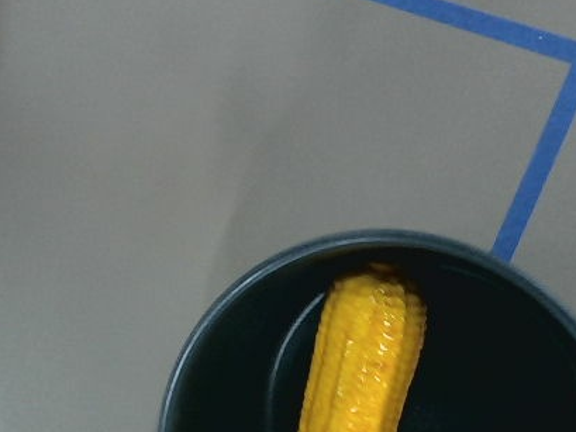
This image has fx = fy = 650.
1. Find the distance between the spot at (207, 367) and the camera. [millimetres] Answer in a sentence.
Along the camera's viewing axis, the spot at (207, 367) is 264mm out.
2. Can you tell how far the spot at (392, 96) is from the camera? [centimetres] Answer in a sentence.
The camera sees the spot at (392, 96) at a depth of 31.5cm.
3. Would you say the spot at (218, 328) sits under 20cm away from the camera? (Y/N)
N.
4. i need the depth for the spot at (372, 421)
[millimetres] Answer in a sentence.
The spot at (372, 421) is at a depth of 281mm.
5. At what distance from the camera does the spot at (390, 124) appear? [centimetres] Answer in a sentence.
The depth of the spot at (390, 124) is 31.5cm.
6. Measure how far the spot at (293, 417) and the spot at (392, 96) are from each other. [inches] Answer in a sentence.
Taking depth into account, the spot at (293, 417) and the spot at (392, 96) are 6.5in apart.
